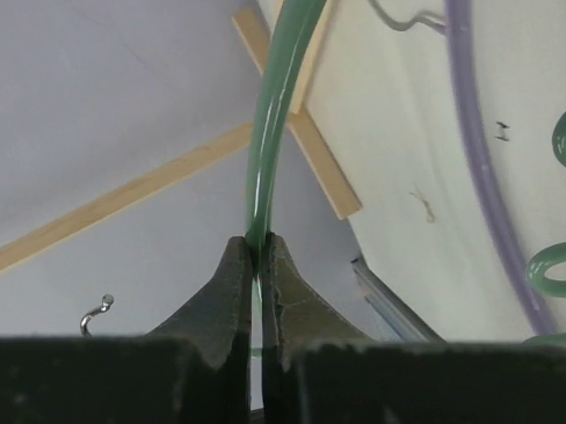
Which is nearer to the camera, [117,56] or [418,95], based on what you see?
[418,95]

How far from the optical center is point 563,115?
0.20m

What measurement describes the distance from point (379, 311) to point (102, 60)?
515mm

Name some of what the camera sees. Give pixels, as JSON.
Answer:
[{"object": "green hanger", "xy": [275, 106]}]

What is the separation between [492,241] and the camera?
32.1cm

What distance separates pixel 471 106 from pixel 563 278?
0.10 m

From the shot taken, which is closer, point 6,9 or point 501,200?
point 501,200

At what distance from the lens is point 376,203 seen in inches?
19.93

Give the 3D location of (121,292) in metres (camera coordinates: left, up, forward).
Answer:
(0.220, -0.109, 0.679)

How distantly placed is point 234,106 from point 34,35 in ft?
0.80

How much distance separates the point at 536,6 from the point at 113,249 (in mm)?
579

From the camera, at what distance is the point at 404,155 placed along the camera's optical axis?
14.97 inches

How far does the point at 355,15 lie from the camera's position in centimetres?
33.2

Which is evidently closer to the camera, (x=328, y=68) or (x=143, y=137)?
(x=328, y=68)

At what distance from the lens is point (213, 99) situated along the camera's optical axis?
0.63 metres

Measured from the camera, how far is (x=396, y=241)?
1.674 feet

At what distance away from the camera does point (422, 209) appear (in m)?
0.40

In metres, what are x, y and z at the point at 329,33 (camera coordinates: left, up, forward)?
(-0.037, 0.141, 0.389)
